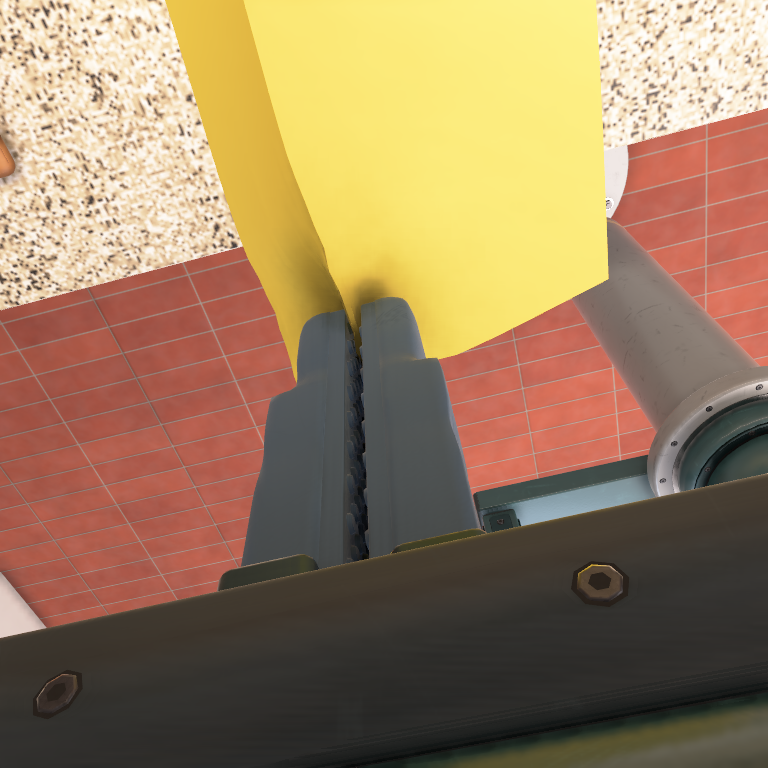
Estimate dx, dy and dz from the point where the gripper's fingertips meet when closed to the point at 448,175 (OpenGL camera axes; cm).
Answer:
(1.8, 3.6, 0.7)

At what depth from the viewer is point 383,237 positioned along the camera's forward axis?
139 millimetres

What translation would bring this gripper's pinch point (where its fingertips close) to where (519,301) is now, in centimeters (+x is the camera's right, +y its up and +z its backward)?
(3.8, 1.2, -1.8)

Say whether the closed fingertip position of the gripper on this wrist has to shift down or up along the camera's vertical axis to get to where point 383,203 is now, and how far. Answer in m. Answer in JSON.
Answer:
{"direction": "up", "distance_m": 0.027}

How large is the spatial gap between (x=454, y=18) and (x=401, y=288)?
55 mm

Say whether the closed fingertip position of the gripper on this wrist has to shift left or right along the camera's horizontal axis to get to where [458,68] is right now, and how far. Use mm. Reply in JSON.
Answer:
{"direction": "right", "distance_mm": 20}

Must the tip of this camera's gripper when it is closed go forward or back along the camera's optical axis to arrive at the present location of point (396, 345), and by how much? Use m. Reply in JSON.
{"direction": "back", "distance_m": 0.025}

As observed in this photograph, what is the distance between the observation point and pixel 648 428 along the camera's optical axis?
5.700 ft

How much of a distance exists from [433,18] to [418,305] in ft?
0.190

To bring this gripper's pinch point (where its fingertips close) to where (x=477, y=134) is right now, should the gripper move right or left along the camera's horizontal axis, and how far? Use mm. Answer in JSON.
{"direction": "right", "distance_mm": 25}

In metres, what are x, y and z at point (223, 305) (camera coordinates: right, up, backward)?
(-0.355, 0.174, -1.501)

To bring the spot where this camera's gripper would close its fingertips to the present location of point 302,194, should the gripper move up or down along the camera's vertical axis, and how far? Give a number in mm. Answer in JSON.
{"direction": "up", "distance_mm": 26}

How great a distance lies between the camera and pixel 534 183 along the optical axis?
16.1 cm

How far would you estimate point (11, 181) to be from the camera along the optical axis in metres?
0.460

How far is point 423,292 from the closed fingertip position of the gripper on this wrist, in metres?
0.018

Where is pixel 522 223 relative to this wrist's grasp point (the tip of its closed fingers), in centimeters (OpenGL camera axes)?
(3.8, 3.0, -1.0)

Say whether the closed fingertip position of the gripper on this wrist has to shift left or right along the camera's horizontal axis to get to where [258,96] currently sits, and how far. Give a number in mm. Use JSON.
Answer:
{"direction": "left", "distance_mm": 18}

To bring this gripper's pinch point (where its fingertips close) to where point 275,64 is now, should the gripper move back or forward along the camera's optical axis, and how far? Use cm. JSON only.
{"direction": "back", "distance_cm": 3.7}

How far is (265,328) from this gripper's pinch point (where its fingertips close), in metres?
1.413

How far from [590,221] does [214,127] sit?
9.7 cm
